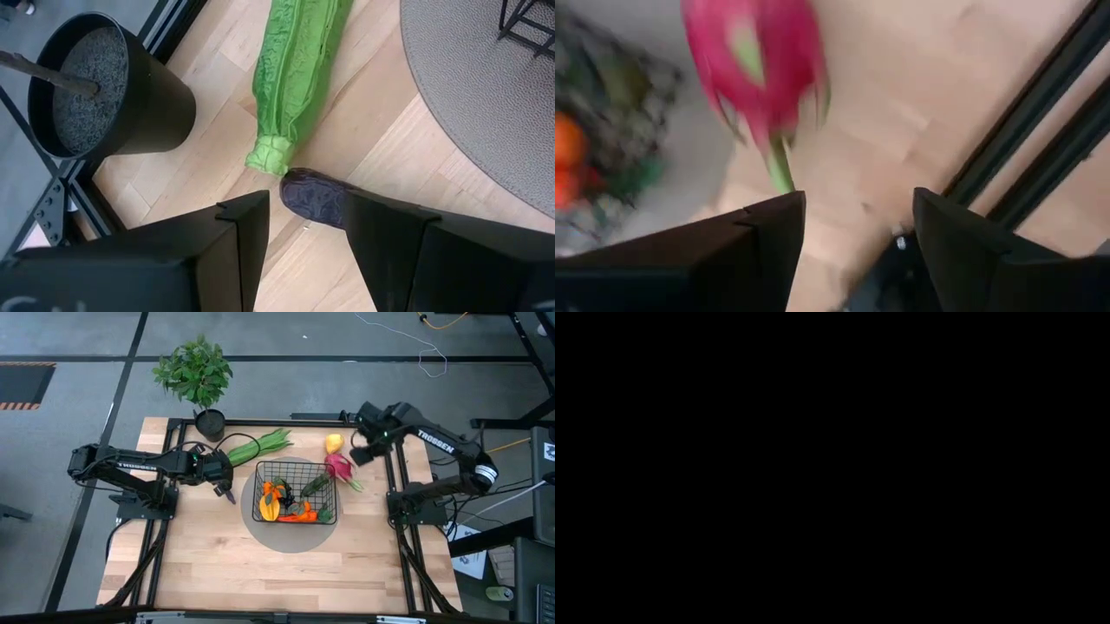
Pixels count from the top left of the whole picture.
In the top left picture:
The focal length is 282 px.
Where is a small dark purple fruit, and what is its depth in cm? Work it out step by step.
Pixel: (313, 199)
Edge pixels: (308, 219), (325, 174)
Span in pixels = sqrt((325 - 308)**2 + (219 - 174)**2) = 48 px
True span ~ 3.7 cm
Distance from the camera = focal length * true span / span in pixels = 282 * 3.7 / 48 = 21.7 cm
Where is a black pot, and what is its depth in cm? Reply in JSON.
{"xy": [103, 95], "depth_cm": 20.6}
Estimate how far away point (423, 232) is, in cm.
6.3
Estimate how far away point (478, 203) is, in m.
0.197
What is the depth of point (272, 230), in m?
0.250
